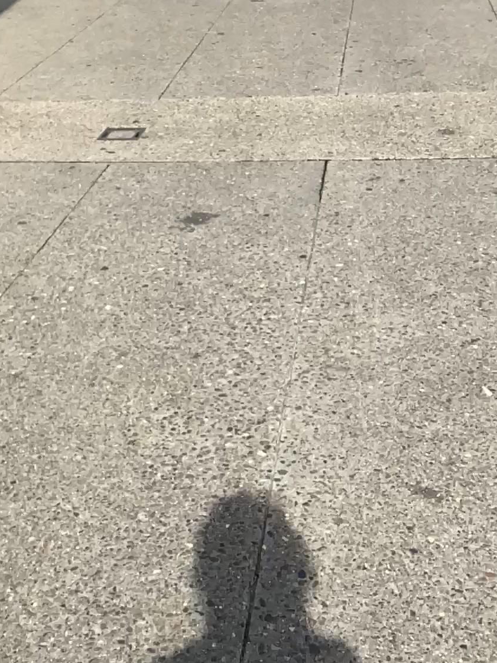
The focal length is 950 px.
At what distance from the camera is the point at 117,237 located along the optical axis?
12.5 ft

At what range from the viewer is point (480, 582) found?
207 cm

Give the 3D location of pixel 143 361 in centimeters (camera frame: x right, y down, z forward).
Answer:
(-32, 9, 293)

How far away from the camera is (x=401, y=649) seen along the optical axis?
6.29ft

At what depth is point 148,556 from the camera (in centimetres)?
217

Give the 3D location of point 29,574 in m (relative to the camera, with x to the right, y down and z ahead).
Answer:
(-0.49, 0.54, 2.12)

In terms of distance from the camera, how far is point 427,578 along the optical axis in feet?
6.86

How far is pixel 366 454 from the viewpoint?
2.49 meters

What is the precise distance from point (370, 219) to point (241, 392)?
1397 millimetres

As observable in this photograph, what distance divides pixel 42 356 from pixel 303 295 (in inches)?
36.8

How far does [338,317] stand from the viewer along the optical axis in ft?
10.4

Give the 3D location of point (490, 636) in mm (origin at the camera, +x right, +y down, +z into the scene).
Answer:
(481, 608, 1944)

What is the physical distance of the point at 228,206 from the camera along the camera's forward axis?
4.08 m

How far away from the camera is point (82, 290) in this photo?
3.39m

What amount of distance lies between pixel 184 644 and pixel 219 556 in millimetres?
272
